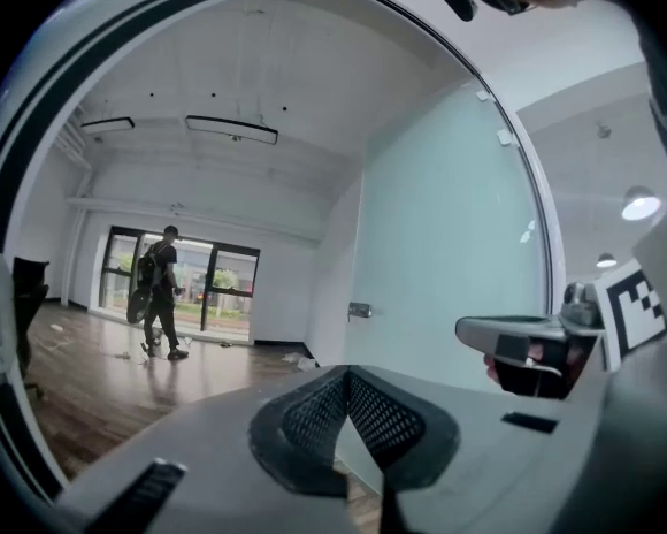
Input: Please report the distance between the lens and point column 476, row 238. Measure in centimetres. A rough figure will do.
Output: Roughly 48 cm from the viewpoint.
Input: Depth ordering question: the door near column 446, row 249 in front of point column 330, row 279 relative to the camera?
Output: yep
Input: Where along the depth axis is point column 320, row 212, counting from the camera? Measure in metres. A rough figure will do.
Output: It's 3.37 m away.
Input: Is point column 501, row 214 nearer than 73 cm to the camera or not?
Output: yep
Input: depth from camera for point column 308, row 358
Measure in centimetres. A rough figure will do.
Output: Close to 261 cm.
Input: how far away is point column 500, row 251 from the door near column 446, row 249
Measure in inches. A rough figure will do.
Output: Close to 8 in.
